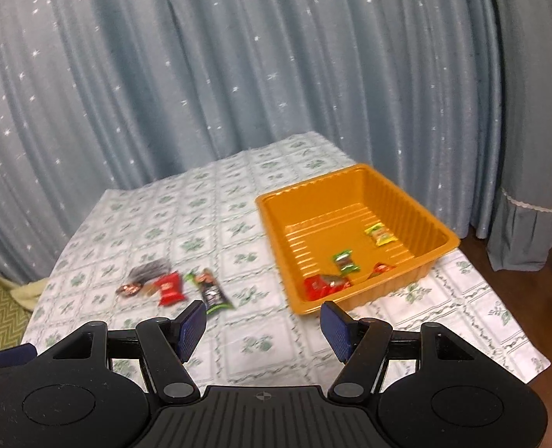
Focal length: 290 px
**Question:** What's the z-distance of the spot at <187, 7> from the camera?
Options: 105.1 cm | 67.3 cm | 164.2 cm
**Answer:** 67.3 cm

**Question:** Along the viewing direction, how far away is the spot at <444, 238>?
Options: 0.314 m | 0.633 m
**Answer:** 0.314 m

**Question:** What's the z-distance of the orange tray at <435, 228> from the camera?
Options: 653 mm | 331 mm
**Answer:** 331 mm

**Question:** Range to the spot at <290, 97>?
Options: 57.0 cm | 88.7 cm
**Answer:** 88.7 cm

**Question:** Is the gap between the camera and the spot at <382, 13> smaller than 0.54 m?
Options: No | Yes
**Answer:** No

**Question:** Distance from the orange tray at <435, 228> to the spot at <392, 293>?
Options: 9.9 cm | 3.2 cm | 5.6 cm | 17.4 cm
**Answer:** 9.9 cm

